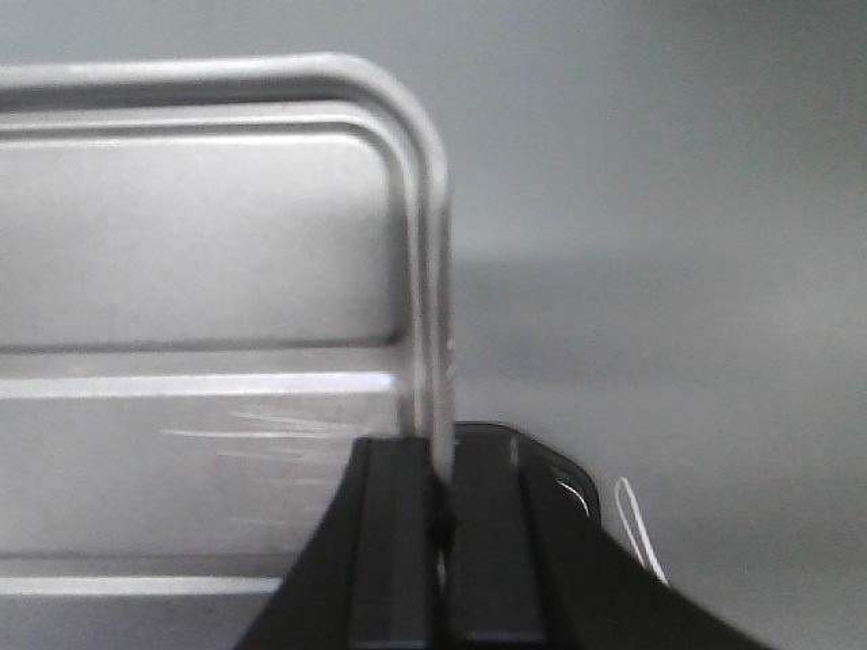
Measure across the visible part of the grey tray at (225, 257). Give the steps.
Physical size ≈ 10.1 cm
Edges: (225, 61), (225, 605)
Size in the image = 605 - 61 = 544 px
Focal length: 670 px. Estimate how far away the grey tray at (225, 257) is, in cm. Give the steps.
Depth = focal length * physical size / size in the image = 670 * 10.1 / 544 = 12.4 cm
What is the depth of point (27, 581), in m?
0.134
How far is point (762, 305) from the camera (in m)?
0.998
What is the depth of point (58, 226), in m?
0.117
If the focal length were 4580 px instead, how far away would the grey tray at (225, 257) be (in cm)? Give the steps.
Depth = focal length * physical size / size in the image = 4580 * 10.1 / 544 = 85.0 cm
